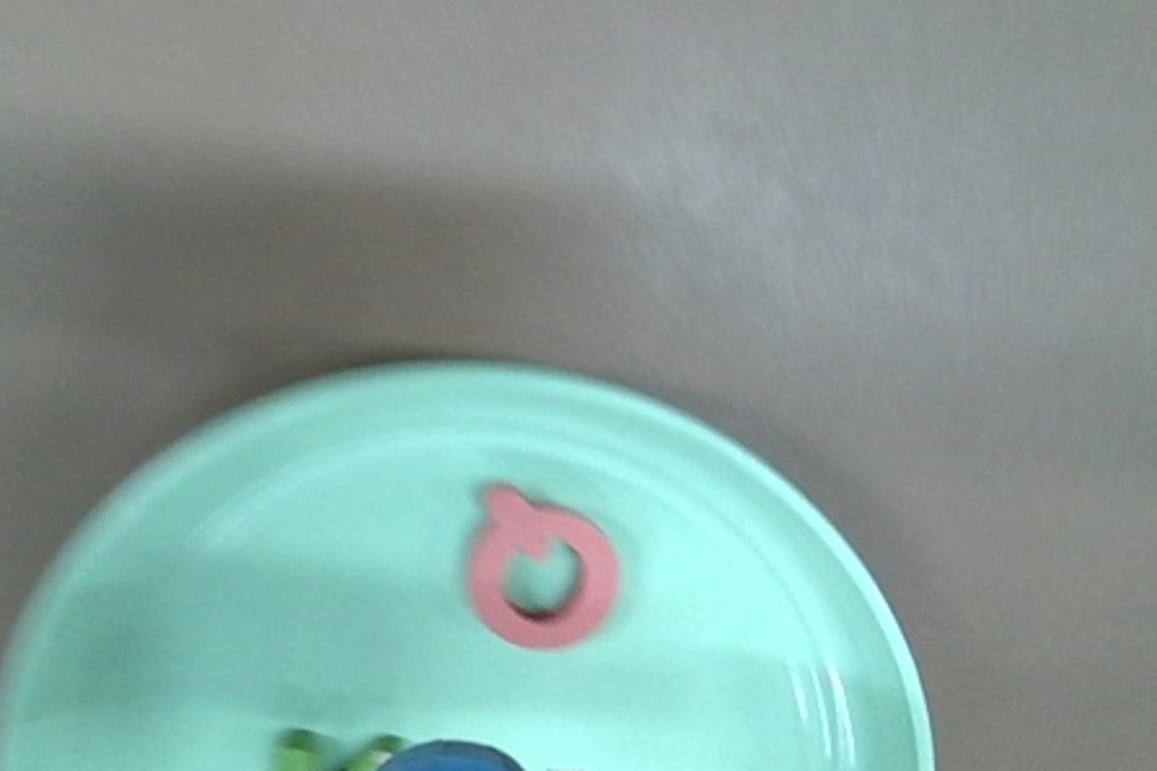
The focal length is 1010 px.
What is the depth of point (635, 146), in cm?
20.3
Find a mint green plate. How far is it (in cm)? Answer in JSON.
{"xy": [265, 588], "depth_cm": 21.8}
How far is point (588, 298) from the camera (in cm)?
20.9
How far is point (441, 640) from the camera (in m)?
0.222
